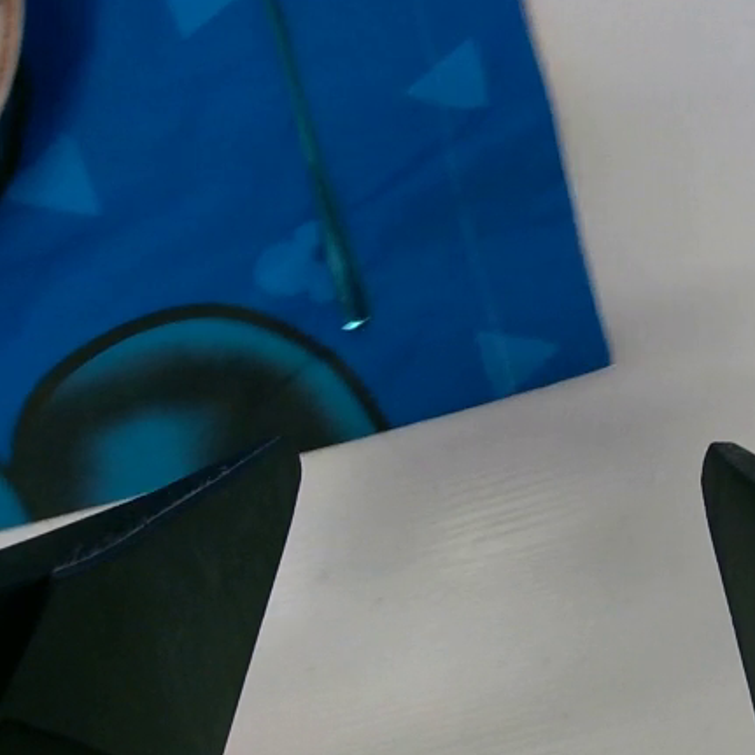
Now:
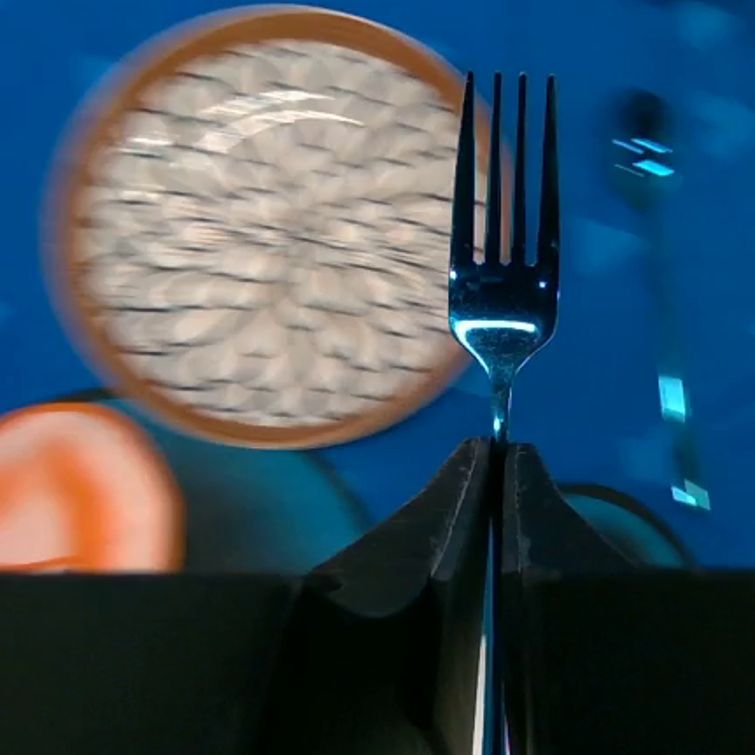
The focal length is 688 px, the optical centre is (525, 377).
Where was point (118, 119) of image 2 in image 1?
out of view
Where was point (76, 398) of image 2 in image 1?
out of view
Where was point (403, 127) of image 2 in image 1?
out of view
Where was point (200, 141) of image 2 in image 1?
out of view
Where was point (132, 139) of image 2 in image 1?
out of view
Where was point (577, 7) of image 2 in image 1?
out of view
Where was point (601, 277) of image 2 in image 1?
[200, 36]
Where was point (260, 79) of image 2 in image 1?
out of view
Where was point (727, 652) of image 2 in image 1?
on the gripper
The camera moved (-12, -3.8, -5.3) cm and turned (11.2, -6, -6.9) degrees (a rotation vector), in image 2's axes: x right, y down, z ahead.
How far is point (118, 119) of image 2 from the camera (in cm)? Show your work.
Same point in image 1: out of view, so can't triangulate
Depth by eye ~ 31.7 cm
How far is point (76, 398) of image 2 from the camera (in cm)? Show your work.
Same point in image 1: out of view, so can't triangulate
Depth by eye ~ 32.3 cm
